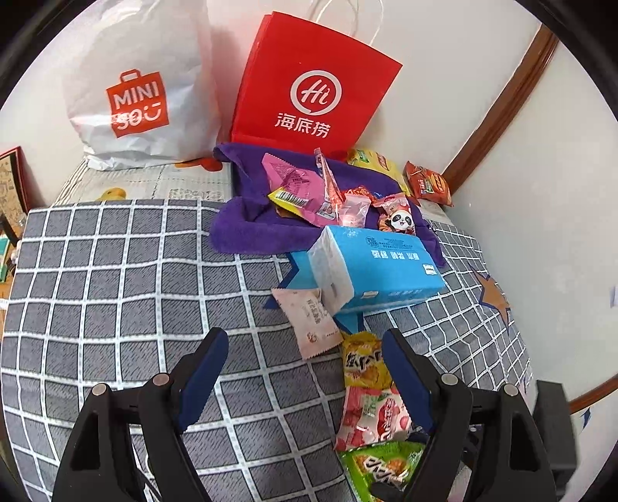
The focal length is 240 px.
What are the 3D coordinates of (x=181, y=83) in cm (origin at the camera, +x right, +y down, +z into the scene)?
(-16.0, -24.0, 20.5)

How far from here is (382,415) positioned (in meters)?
0.164

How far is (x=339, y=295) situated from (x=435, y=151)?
645 mm

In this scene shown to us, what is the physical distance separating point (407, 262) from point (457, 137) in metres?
0.610

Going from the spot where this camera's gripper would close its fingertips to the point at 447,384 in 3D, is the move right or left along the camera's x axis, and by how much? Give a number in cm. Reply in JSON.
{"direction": "right", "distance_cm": 5.1}

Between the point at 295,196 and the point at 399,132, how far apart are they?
1.444ft

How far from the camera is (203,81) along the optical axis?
0.228 metres

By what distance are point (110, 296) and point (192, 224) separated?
122 millimetres

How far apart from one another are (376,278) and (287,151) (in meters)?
0.285

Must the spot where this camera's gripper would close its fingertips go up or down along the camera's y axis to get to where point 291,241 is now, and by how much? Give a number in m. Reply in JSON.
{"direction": "up", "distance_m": 0.065}

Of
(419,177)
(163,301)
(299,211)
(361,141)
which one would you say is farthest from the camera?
(419,177)

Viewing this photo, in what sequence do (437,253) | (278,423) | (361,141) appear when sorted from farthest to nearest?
(361,141)
(437,253)
(278,423)

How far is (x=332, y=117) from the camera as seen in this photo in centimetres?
35.1

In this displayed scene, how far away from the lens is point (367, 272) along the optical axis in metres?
0.225

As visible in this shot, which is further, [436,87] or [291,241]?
[436,87]

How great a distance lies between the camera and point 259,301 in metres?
0.230

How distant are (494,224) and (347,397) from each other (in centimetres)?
71.2

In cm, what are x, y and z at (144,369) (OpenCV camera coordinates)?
(-12.9, 8.1, 14.7)

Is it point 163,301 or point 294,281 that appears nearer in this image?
point 163,301

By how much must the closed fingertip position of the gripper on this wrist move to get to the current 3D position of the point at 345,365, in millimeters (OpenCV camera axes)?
(37, 53, 70)

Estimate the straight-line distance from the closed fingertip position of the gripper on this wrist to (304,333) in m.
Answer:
0.081

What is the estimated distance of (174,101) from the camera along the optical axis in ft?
0.729

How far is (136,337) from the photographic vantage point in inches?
6.24

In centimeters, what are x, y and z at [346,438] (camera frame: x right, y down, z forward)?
(3.5, 14.2, 16.1)

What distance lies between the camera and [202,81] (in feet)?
0.735

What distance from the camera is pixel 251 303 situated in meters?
0.223

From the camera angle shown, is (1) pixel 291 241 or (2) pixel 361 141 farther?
(2) pixel 361 141
